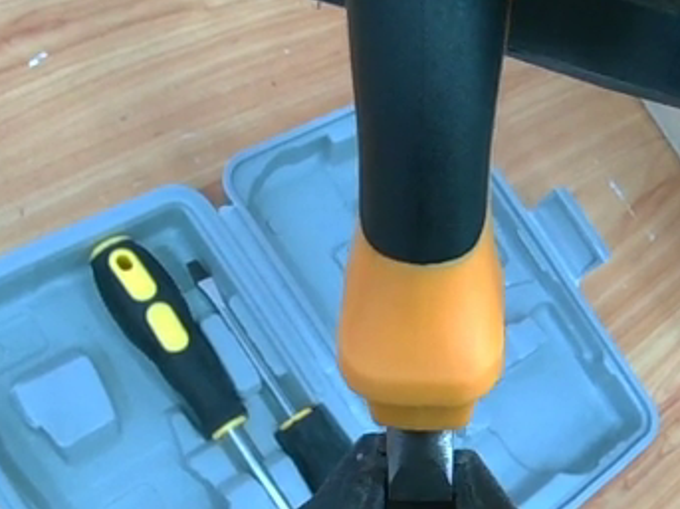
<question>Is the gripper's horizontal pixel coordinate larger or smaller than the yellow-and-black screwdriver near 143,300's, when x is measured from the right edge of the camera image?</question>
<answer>Smaller</answer>
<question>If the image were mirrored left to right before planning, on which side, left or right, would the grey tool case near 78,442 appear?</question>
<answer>Right</answer>
